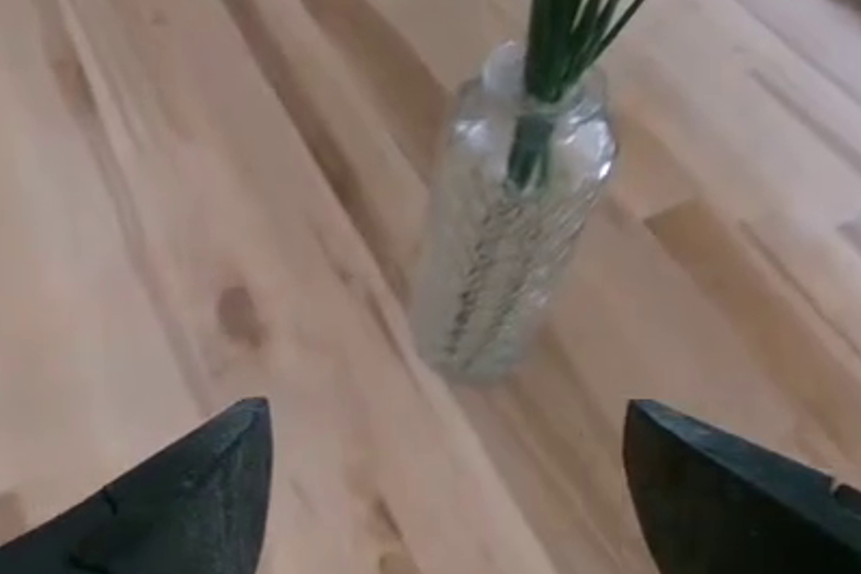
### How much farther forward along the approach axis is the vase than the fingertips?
10.8 centimeters

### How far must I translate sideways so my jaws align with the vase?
2.7 centimeters to the right

